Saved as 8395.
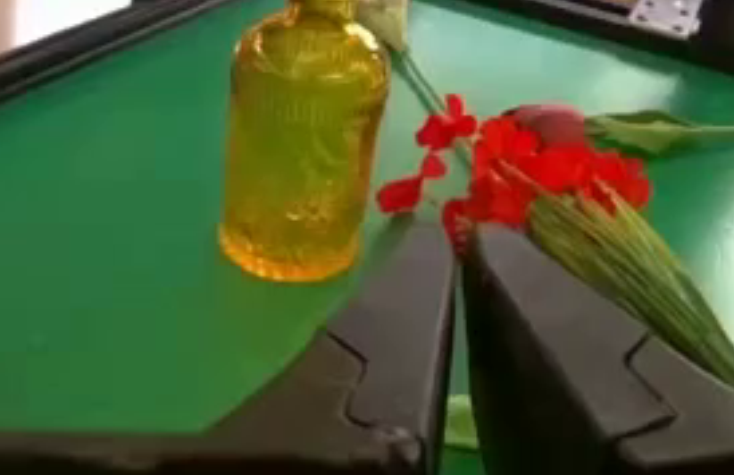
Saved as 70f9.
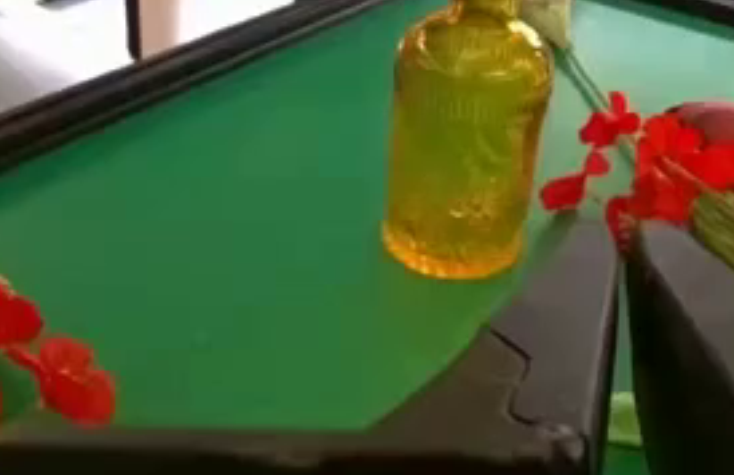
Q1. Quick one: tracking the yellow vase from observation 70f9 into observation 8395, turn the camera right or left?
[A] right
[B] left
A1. B

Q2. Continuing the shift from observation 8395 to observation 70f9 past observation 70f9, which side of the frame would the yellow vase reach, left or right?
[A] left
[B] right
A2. B

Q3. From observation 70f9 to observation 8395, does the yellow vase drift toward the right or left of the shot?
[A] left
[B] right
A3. A

